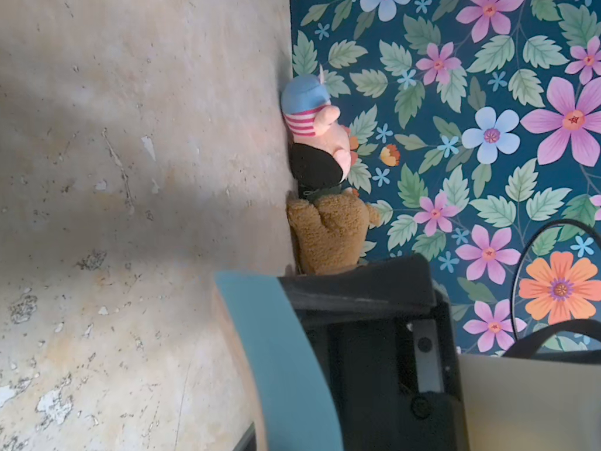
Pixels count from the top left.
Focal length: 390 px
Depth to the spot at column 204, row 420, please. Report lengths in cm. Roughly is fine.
The camera sees the spot at column 204, row 420 at a depth of 36 cm.
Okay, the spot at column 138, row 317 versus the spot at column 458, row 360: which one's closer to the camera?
Of the spot at column 138, row 317 and the spot at column 458, row 360, the lower depth value goes to the spot at column 458, row 360.
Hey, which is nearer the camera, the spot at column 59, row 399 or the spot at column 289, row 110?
The nearer to the camera, of the spot at column 59, row 399 and the spot at column 289, row 110, is the spot at column 59, row 399.
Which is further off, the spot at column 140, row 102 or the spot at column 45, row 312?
Between the spot at column 45, row 312 and the spot at column 140, row 102, the one that lies farther from the camera is the spot at column 140, row 102.
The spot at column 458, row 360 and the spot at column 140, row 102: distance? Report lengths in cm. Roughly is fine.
The real-world distance between the spot at column 458, row 360 and the spot at column 140, row 102 is approximately 27 cm.
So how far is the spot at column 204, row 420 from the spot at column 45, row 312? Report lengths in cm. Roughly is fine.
The segment joining the spot at column 204, row 420 and the spot at column 45, row 312 has a length of 21 cm.
